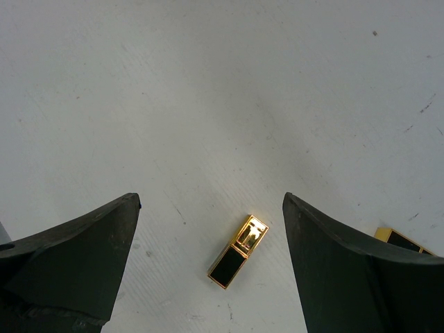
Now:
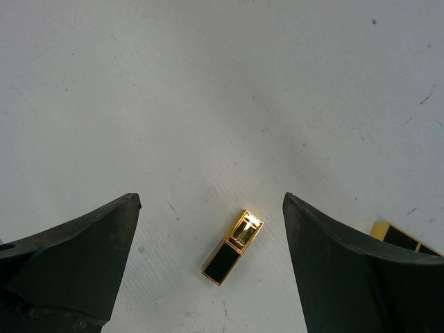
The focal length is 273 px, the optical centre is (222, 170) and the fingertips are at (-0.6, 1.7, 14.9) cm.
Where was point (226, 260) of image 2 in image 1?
[232, 263]
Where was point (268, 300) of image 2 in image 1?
[273, 303]
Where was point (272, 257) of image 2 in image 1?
[277, 261]
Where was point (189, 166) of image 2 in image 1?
[196, 171]
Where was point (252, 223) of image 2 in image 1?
[257, 228]
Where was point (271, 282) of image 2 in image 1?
[276, 286]
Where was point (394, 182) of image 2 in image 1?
[396, 189]
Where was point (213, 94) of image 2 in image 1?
[219, 103]
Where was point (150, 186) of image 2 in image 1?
[157, 191]
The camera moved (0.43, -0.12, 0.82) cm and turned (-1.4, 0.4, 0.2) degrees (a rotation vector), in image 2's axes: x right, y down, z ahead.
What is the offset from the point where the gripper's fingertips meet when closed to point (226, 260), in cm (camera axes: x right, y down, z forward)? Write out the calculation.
Same point in image 1: (232, 263)
Lens distortion: small
With the camera's turn undone = (232, 263) rotated by (1.4, -0.4, -0.2) degrees = (230, 256)
Shift in x = 230 − 226 = 4 px, too small to triangulate
Depth ≈ 25.8 cm
Right of the camera = (x − centre x) × depth ÷ focal length = (226 − 222) × 25.8 ÷ 273 = 0.4 cm
Down from the camera = (y − centre y) × depth ÷ focal length = (260 − 170) × 25.8 ÷ 273 = 8.5 cm
From the fingertips = (right, down, depth) − fingertips = (0.4, 8.5, 25.8) − (-0.6, 1.7, 14.9) = (1.0, 6.8, 10.9) cm
Between the fingers? no
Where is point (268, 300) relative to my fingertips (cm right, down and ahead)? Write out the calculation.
Same point in image 1: (273, 303)
Lens distortion: small
With the camera's turn undone = (273, 303) rotated by (1.4, -0.4, -0.2) degrees = (271, 295)
Shift in y = 295 − 300 = -5 px, too small to triangulate
Depth ≈ 27.7 cm
Right of the camera ≈ 4.8 cm
Down from the camera ≈ 13.3 cm
From the fingertips = (right, down, depth) − fingertips = (4.8, 13.3, 27.7) − (-0.6, 1.7, 14.9) = (5.4, 11.6, 12.8) cm
Between the fingers? no
